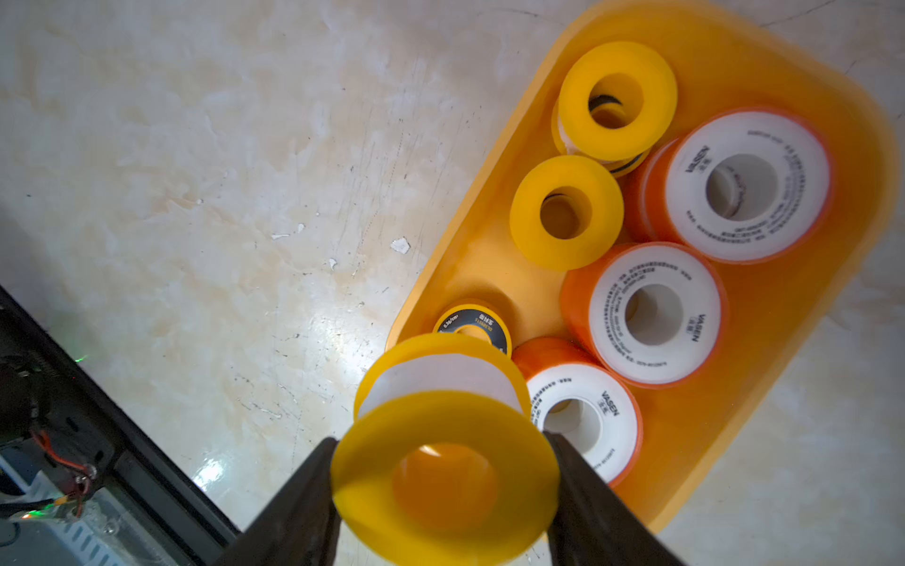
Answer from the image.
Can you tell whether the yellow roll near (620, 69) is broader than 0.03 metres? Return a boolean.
True
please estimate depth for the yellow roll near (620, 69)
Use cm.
17.0
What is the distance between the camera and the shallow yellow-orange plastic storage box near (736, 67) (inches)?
6.1
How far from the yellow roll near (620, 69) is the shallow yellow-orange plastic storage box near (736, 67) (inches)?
2.0
